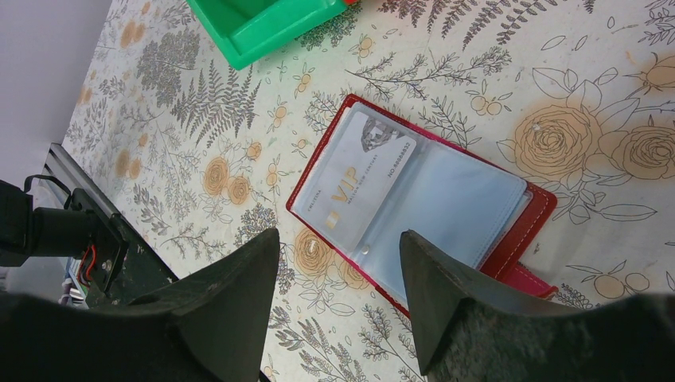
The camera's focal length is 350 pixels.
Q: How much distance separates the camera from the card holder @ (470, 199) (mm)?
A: about 193mm
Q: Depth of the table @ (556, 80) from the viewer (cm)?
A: about 18.9cm
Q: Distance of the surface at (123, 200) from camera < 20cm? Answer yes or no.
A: no
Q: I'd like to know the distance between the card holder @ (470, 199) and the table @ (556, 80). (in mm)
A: about 81mm
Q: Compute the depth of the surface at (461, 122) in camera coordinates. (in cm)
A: about 21.5cm
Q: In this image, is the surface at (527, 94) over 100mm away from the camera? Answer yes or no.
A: yes
